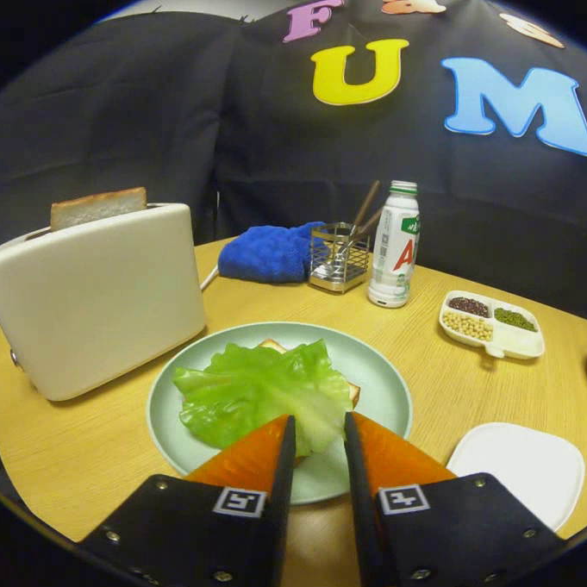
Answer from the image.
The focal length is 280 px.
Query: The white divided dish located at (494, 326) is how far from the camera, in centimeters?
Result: About 34.1cm
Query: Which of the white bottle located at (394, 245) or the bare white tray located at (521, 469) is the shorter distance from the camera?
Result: The bare white tray
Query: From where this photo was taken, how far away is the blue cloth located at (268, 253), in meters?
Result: About 0.472m
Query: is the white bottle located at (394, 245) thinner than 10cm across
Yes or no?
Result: Yes
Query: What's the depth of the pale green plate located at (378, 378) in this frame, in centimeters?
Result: About 24.3cm
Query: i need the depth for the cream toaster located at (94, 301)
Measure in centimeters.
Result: About 18.5cm
